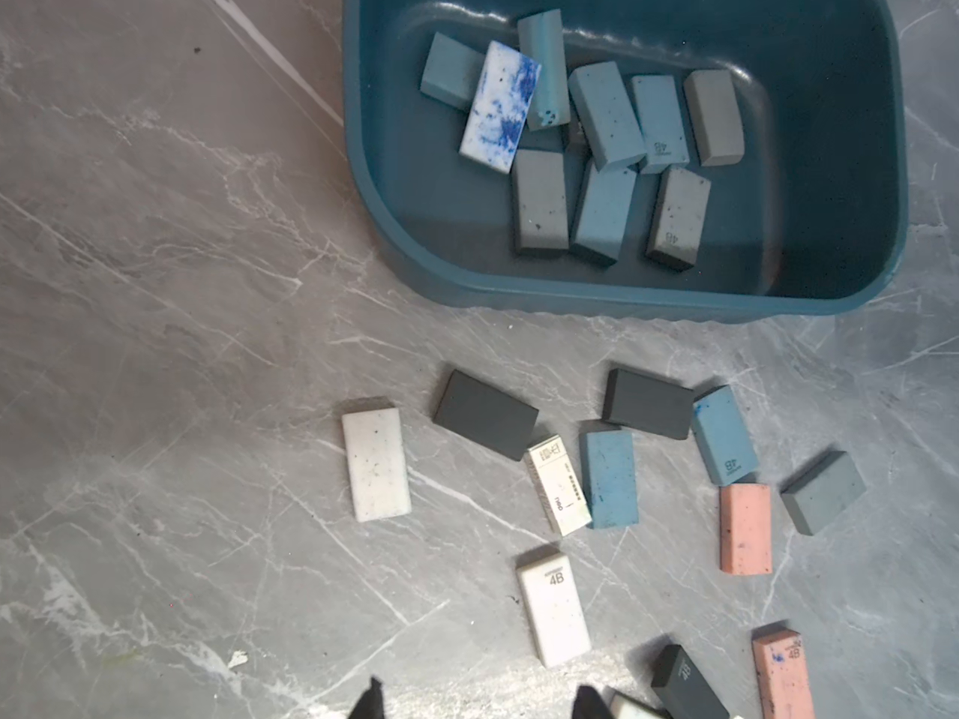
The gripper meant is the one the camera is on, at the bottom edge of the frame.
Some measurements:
How far are the tips of the gripper jaws from the white eraser at 371,429? Don't use digits.
fourteen centimetres
Along the direction of approach, how far does the dark eraser at 690,702 lie ahead of the tips? Don't use digits.
ten centimetres
Which way is the dark eraser at 690,702 from the gripper, left or right?
right
Does the end effector have to travel left to line up with the black eraser at 651,405? (yes/no)
no
fingertips to the black eraser at 651,405, forward component along the gripper's axis only? Don't use digits.
seventeen centimetres
